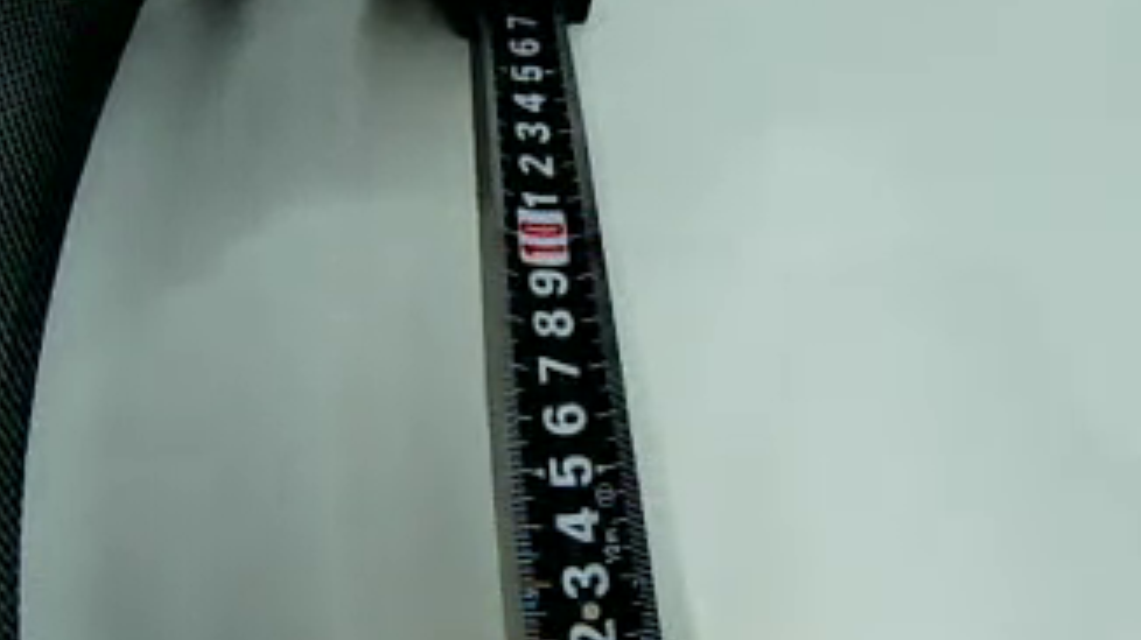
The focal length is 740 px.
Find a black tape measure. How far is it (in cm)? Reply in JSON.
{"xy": [575, 540], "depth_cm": 11.8}
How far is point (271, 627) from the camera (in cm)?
13.5
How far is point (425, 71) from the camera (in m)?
0.192
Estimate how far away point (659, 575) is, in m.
0.138
